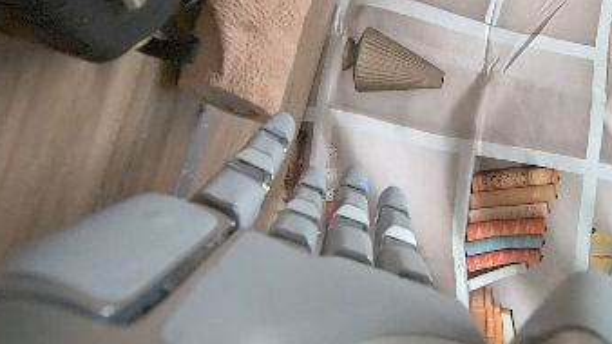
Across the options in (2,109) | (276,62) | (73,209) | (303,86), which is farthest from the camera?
(303,86)

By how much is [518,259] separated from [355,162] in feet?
0.793

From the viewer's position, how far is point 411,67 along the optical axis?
0.504m

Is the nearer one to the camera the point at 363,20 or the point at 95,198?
the point at 95,198

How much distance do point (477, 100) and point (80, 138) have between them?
17.72 inches

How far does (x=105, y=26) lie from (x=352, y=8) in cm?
44.5

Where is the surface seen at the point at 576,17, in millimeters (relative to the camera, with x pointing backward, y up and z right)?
(-475, 193, 362)

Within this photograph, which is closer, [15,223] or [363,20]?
[15,223]

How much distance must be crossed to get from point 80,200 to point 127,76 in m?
0.049

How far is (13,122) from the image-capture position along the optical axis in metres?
0.142

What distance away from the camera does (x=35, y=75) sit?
0.472ft

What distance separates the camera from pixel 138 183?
21.5cm

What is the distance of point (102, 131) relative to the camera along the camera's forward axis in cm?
18.0

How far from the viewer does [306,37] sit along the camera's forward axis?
42.9cm

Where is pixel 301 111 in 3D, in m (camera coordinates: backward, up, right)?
(-0.493, 0.068, -0.001)

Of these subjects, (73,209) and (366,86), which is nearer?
(73,209)

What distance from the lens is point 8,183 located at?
0.146 m

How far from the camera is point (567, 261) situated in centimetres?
44.7

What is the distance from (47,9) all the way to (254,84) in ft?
0.338

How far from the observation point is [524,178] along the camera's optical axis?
462 mm

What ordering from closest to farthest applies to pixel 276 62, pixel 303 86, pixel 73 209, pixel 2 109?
pixel 2 109
pixel 73 209
pixel 276 62
pixel 303 86

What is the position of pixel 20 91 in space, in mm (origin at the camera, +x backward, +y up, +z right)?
(-140, 23, -82)

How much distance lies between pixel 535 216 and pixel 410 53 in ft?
0.820
